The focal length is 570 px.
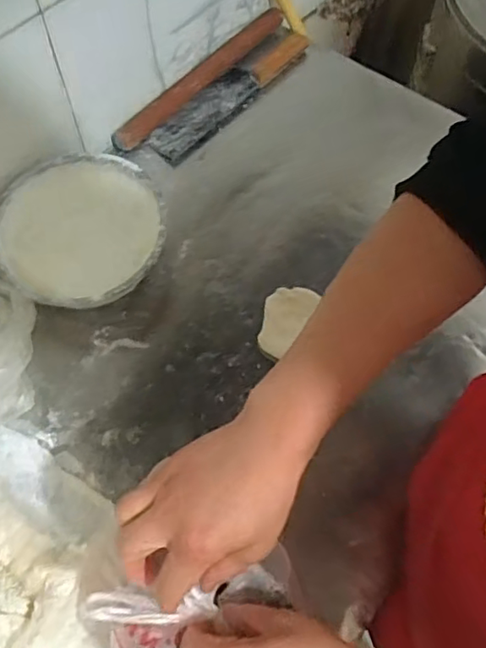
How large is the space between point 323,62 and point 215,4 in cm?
18.9

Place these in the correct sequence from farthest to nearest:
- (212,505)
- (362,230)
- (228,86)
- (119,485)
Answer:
(228,86)
(362,230)
(119,485)
(212,505)

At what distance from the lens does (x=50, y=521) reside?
0.59 meters

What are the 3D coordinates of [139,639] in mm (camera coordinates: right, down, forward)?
(-74, 220, 443)

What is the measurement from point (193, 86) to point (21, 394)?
0.49 m

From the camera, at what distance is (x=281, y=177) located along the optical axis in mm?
785

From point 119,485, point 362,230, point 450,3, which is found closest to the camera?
point 119,485

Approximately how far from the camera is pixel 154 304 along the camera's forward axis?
27.76 inches

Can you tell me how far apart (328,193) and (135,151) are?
0.28 meters

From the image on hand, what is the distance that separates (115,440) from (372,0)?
105.6cm

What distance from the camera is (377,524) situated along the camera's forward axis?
25.28 inches

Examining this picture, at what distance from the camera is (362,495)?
65.9 centimetres

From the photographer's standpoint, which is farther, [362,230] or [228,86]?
[228,86]

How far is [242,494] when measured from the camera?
0.39 metres

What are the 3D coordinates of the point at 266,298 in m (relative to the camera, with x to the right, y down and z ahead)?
(0.028, -0.034, 0.707)

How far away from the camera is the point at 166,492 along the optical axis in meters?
0.41

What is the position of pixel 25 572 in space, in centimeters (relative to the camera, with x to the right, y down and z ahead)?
(-20.0, 22.3, 55.6)

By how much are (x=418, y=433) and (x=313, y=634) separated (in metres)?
0.32

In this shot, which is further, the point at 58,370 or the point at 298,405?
the point at 58,370

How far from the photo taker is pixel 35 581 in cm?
55.1

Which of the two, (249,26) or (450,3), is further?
(450,3)

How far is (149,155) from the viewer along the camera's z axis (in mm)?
779

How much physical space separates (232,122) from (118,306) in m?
0.32
